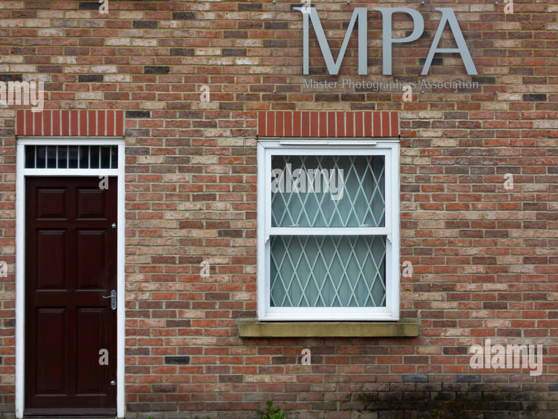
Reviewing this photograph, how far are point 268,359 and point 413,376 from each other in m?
1.38

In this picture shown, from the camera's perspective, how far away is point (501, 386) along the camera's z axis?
314 inches

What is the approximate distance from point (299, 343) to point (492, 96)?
2975 mm

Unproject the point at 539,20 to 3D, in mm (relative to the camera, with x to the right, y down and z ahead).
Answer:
(2492, -1805, 8103)

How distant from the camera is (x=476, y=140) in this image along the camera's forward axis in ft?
26.5

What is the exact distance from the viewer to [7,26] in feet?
26.6

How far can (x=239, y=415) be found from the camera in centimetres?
798

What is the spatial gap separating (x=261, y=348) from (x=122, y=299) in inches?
54.4

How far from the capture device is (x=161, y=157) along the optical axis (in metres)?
8.07

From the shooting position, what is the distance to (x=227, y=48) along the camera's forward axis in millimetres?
8098

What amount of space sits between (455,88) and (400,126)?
0.64m

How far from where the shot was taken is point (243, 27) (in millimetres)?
8110

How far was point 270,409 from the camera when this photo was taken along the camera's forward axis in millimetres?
7955

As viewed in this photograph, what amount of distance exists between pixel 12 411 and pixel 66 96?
2.97 metres

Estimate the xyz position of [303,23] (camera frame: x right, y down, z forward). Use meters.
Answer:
(0.23, -1.76, 8.10)

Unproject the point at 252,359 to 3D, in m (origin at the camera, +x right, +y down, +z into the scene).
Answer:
(-0.25, 1.41, 8.00)

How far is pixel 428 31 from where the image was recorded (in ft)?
26.6

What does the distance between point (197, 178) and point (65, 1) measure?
2078 mm
